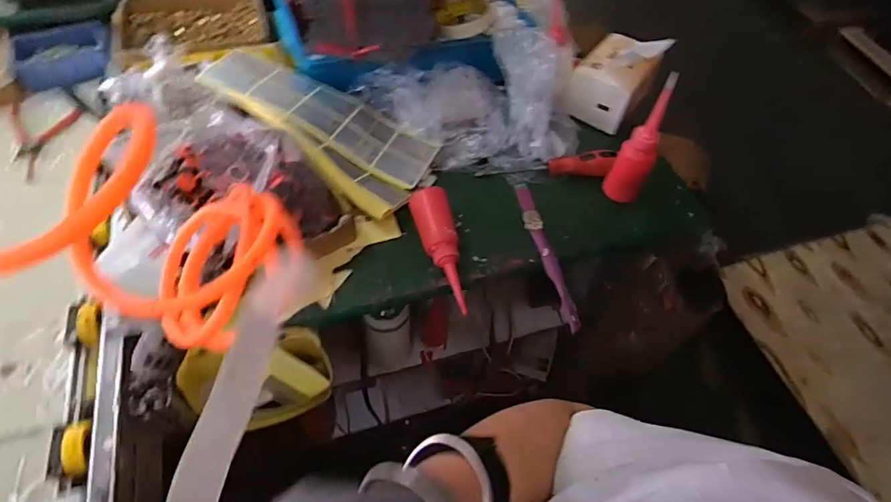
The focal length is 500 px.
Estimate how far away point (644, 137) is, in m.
0.609
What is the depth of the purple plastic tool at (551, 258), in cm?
63.3
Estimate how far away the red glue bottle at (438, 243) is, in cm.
60.4
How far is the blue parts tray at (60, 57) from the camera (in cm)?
90.0
